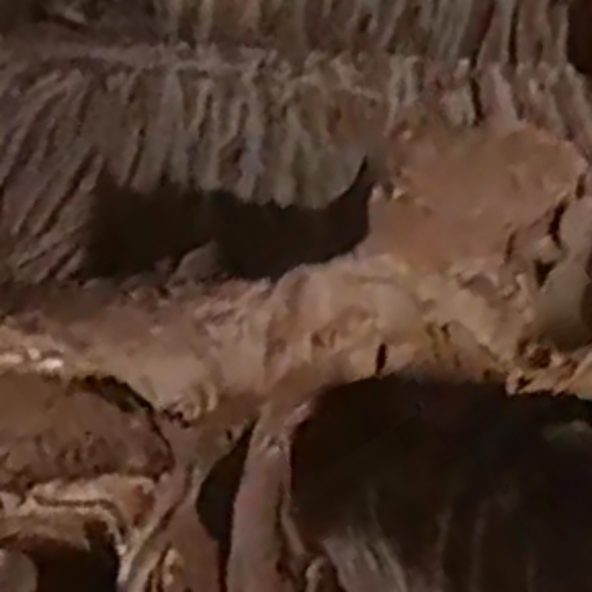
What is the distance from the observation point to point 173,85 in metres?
0.636

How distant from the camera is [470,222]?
0.436 meters

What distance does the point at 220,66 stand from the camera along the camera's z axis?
2.139 feet

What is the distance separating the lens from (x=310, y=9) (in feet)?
2.093

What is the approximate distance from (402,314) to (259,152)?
0.192 meters

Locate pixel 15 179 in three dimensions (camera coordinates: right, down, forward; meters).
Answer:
(-0.137, -0.056, 0.599)

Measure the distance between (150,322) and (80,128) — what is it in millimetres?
226

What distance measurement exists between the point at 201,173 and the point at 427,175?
7.54 inches

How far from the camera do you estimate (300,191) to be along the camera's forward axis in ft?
1.973

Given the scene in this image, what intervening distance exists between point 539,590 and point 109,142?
1.019 feet

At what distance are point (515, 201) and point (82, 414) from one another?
176mm

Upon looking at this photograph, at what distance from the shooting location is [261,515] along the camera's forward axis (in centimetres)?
44.3

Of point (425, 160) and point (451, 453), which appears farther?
point (451, 453)

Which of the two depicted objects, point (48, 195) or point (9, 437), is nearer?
point (9, 437)

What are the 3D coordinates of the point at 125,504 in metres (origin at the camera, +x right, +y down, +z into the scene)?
(-0.059, 0.073, 0.411)

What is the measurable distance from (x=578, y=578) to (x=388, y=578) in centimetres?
8.1

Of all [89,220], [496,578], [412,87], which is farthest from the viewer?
[412,87]

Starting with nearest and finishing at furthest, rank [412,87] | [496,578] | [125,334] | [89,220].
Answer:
[125,334], [496,578], [89,220], [412,87]

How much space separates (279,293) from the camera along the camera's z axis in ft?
1.437

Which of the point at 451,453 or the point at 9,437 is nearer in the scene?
the point at 9,437

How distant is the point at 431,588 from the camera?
47.1 centimetres

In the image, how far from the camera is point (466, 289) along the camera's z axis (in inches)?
16.96

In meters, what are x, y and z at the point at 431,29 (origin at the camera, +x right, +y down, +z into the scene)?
(0.073, -0.141, 0.647)
